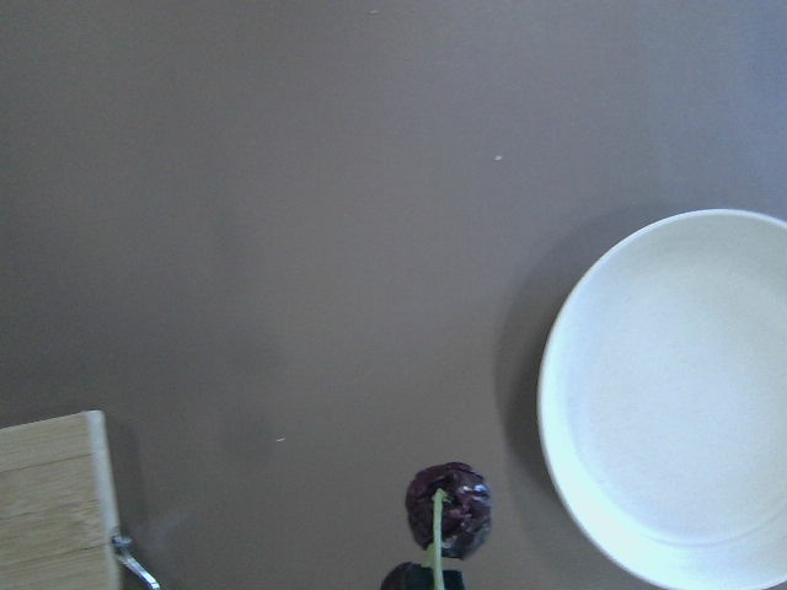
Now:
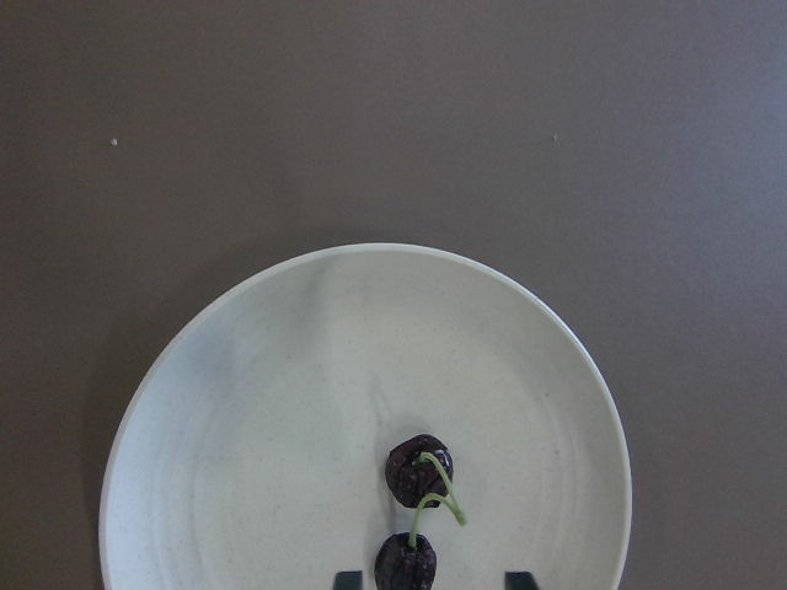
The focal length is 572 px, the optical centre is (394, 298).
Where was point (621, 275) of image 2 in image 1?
out of view
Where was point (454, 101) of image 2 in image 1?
[724, 106]
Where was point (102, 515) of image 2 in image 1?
[541, 406]
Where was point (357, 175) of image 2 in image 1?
[660, 166]
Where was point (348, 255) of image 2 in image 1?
[681, 221]
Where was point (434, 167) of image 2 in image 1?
[714, 156]
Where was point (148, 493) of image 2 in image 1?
[558, 394]
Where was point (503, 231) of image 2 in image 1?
[769, 199]
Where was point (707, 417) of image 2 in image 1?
out of view
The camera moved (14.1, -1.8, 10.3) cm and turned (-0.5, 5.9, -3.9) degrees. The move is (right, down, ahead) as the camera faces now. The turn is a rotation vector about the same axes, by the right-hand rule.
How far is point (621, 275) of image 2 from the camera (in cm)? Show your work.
Match in image 1: out of view, so can't triangulate
Depth by eye: about 26.2 cm
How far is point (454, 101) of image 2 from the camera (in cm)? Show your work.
Match in image 1: (724, 106)
Lens distortion: small
With the camera's turn undone = (724, 106) rotated by (0.5, -5.9, 3.9) degrees = (662, 130)
Shift in x = 662 - 454 = 208 px
Pixels from centre = 662 - 394 = 268 px
Depth = (focal length * move right - pixels from centre * move ahead) / shift = (572 * 14.1 - 268 * 10.3) / 208 = (8065.2 - 2760.4) / 208 = 5304.8 / 208 = 25.5 cm
